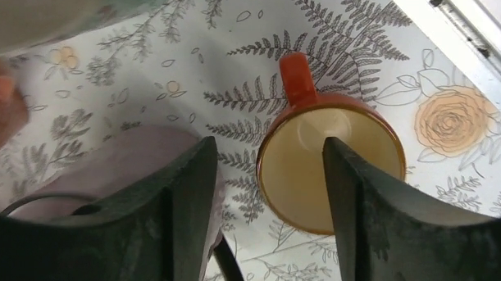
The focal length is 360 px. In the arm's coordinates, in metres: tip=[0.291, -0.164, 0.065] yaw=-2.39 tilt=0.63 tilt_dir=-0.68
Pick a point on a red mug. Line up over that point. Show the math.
Red mug: pixel (322, 115)
Going straight down, the gripper lands at: (270, 142)
Offset right in the picture ≈ 0.022 m
Offset up in the picture ≈ 0.012 m
Picture right, in the arm's axes = (cos(yaw), sin(yaw)) = (cos(-2.39), sin(-2.39)) = (-0.731, -0.683)
Picture up, in the arm's axes = (-sin(yaw), cos(yaw)) = (0.683, -0.731)
Move = offset right × picture right + offset up × picture up = 0.022 × (-0.731, -0.683) + 0.012 × (0.683, -0.731) = (-0.008, -0.024) m
Target = tip + move = (0.291, -0.164) + (-0.008, -0.024) = (0.283, -0.188) m
Length of the move = √((-0.008)² + (-0.024)²) = 0.025 m
Lined up before moving (within 0.02 m)? 0.025 ≥ 0.02, so no
